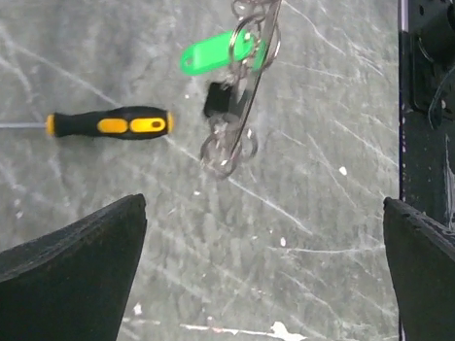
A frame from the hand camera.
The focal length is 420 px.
**Seen from the wrist camera, is moving the screwdriver at <130, 123> toward the green tag at <204, 56> a move to the right or to the left?**
right

**In this photo, which way must the screwdriver at <130, 123> travel vertically to reach the green tag at <204, 56>: up or down?**
up

**Is 27 centimeters forward too far, in the sense that the gripper's fingertips would go past the green tag at <204, 56>? Answer yes or no.**
yes

